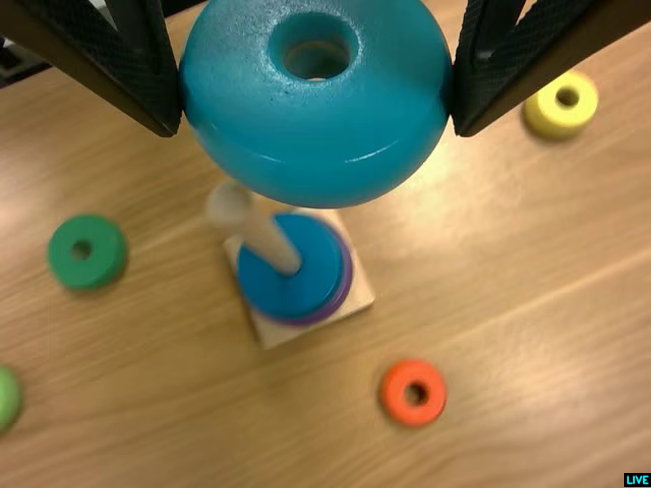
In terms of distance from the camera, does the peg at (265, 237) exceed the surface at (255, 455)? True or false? false
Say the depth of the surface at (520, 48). about 6.1 cm
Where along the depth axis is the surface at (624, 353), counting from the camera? about 27.7 cm
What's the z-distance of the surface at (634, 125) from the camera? about 30.4 cm
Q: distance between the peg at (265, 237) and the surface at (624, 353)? about 26.9 cm
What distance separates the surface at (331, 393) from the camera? about 28.6 cm
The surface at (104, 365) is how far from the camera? about 30.1 cm
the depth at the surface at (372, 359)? about 28.8 cm
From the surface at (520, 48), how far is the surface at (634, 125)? about 32.8 cm
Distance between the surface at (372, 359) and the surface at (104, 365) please about 20.3 cm
